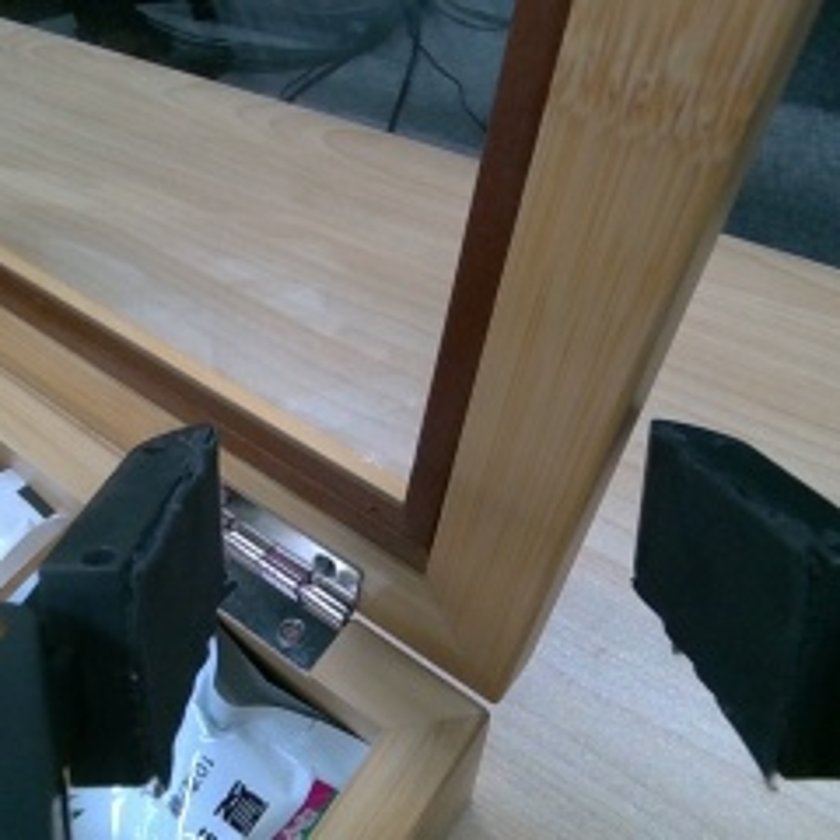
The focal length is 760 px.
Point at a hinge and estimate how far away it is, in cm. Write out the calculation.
Pixel: (292, 586)
Edges: (244, 622), (299, 537)
Size in the image = √((299 - 244)² + (622 - 537)²) = 101 px
Actual size ≈ 1.8 cm
Depth = focal length · actual size / size in the image = 760 · 1.8 / 101 = 13.5 cm
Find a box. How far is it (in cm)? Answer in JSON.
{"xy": [533, 253], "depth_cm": 8.2}
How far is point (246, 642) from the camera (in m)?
0.134
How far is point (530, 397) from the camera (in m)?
0.091
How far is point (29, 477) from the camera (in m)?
0.166
